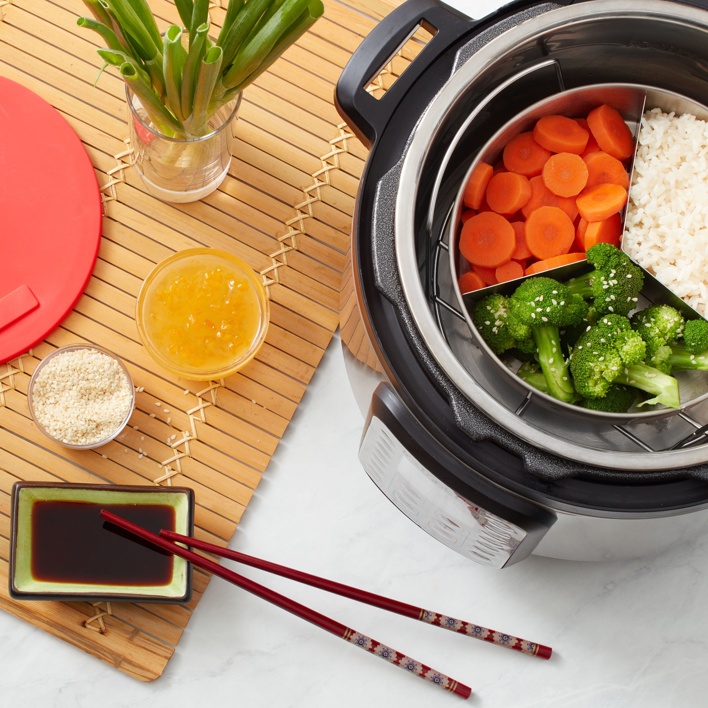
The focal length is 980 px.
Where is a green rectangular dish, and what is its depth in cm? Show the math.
Position in the image: (100, 499)
Endpoints: (10, 540), (192, 534)
Size in the image = sqrt((192 - 10)^2 + (540 - 534)^2) = 182 px
Real size: about 9.4 cm
Depth = focal length * real size / size in the image = 980 * 9.4 / 182 = 50.6 cm
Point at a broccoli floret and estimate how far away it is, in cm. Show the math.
Position in the image: (544, 326)
Endpoints: (537, 278), (563, 400)
Size in the image = sqrt((563 - 537)^2 + (400 - 278)^2) = 125 px
Real size: about 5.9 cm
Depth = focal length * real size / size in the image = 980 * 5.9 / 125 = 46.3 cm
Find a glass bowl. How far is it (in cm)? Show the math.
Position in the image: (161, 280)
Endpoints: (196, 379), (202, 248)
Size in the image = sqrt((202 - 196)^2 + (379 - 248)^2) = 131 px
Real size: about 7.2 cm
Depth = focal length * real size / size in the image = 980 * 7.2 / 131 = 53.9 cm
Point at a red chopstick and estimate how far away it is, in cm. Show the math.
Position in the image: (369, 600)
Endpoints: (160, 532), (548, 653)
Size in the image = sqrt((548 - 160)^2 + (653 - 532)^2) = 406 px
Real size: about 21.5 cm
Depth = focal length * real size / size in the image = 980 * 21.5 / 406 = 51.9 cm
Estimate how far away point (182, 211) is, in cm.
55.3
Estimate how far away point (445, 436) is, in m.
0.430
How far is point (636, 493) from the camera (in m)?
0.433
